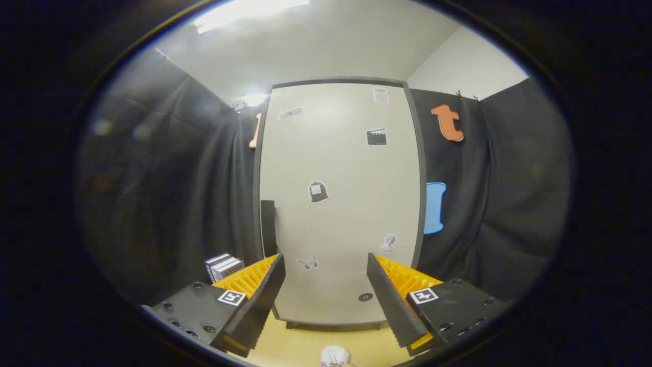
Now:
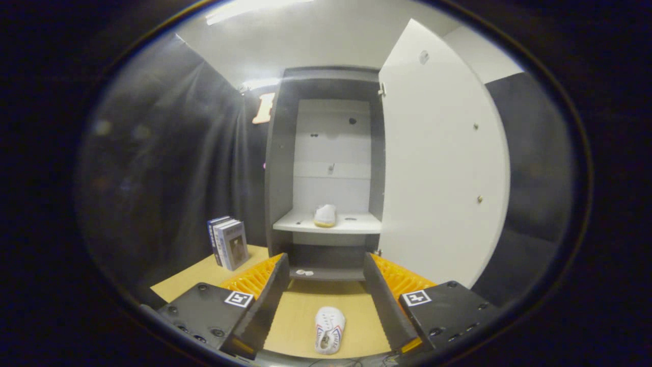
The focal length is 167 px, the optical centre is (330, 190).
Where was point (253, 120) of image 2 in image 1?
[250, 143]
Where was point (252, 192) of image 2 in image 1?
[252, 221]
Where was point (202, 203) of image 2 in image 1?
[200, 231]
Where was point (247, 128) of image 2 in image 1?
[244, 151]
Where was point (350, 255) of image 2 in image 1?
hidden
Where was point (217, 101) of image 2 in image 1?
[210, 123]
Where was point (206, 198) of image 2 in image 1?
[205, 226]
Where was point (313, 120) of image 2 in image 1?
hidden
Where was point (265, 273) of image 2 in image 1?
on the gripper
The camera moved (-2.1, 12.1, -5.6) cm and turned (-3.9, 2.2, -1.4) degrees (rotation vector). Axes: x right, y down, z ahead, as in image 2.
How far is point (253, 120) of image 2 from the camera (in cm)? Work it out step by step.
Match in image 1: (250, 143)
Lens distortion: too large to triangulate
Depth by eye ≈ 98.5 cm
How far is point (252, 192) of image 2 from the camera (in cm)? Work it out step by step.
Match in image 1: (252, 221)
Lens distortion: too large to triangulate
Depth by eye ≈ 97.5 cm
